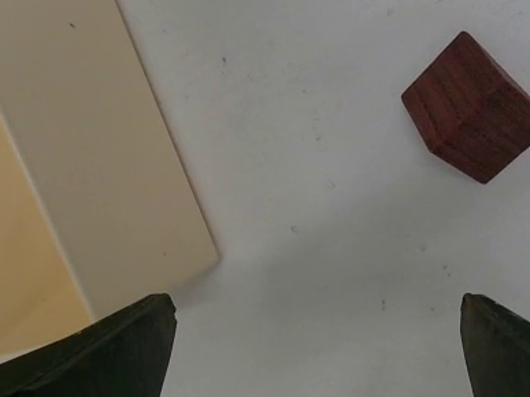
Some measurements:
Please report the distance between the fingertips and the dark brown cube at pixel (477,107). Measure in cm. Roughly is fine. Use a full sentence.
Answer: The dark brown cube at pixel (477,107) lies roughly 7 cm from the fingertips.
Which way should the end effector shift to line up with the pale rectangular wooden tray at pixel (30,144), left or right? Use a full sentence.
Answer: Horizontally, the pale rectangular wooden tray at pixel (30,144) is offset from the gripper to the left.
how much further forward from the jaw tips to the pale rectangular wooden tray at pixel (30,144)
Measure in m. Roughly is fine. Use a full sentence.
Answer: Projected onto the approach axis, the distance from the fingertips to the pale rectangular wooden tray at pixel (30,144) comes to 0.04 m.
